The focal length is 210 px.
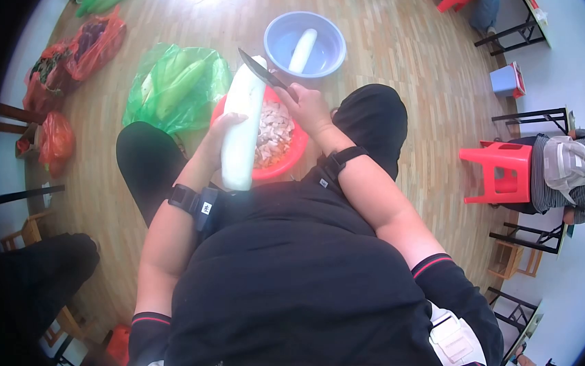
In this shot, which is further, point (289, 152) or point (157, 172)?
point (289, 152)

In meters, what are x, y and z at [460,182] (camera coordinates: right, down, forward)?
(0.985, 0.010, 0.960)

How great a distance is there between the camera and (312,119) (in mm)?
361

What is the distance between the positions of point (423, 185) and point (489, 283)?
1.689 meters

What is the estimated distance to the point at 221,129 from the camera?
1.033ft

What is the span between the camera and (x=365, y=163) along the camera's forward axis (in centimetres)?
33.2

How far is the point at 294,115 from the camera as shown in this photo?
36.8cm

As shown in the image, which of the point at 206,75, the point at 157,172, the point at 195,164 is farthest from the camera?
the point at 206,75

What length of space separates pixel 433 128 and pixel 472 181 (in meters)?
0.521

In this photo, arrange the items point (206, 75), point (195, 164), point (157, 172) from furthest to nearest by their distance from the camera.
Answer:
point (206, 75) > point (157, 172) > point (195, 164)

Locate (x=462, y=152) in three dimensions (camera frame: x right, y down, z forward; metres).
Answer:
(1.006, -0.169, 0.947)

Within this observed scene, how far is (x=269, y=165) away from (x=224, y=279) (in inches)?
22.50

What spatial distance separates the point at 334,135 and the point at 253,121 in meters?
0.143

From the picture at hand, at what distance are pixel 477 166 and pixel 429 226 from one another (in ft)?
1.897

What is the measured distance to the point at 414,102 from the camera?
0.857 meters

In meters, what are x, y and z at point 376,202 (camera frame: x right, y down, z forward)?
(0.130, 0.031, 0.311)

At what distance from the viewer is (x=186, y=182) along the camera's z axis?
0.311 m

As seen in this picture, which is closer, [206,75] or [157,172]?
[157,172]

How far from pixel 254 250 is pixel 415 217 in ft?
0.764

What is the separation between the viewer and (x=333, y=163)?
351mm

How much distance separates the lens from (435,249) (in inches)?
8.62

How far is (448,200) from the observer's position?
956 mm

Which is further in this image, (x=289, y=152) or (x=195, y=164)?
(x=289, y=152)
